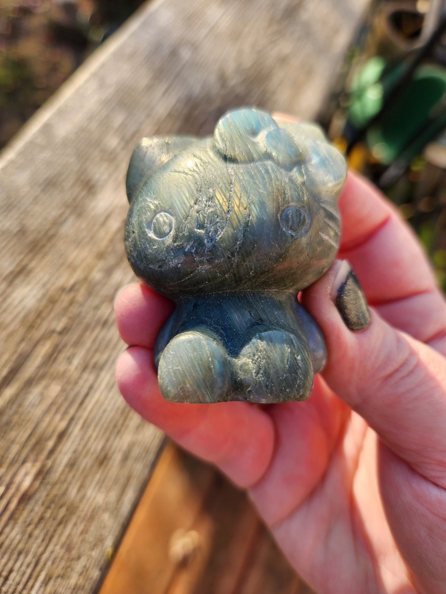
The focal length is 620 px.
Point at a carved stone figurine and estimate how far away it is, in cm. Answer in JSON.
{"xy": [236, 253], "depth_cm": 11.3}
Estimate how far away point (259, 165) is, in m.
0.12
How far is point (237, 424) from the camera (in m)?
0.15
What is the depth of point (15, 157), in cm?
16.4
